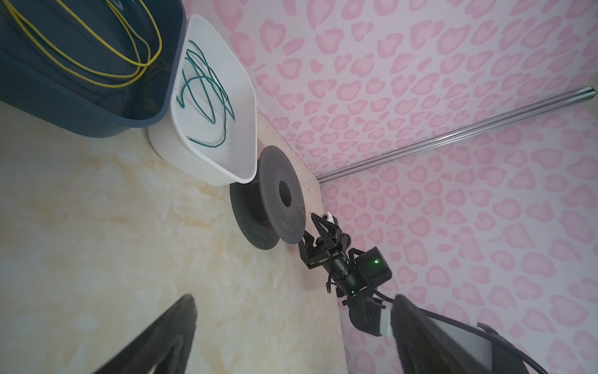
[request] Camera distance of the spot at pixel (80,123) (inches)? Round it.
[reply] approx. 7 inches
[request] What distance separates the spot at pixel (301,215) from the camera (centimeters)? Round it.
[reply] approx. 49 centimeters
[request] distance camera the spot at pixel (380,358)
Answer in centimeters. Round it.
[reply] approx. 72 centimeters
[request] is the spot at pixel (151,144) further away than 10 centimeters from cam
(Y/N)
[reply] Y
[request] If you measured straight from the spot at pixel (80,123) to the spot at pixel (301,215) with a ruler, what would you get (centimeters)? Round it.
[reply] approx. 39 centimeters
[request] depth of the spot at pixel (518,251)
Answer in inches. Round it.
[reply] approx. 26 inches
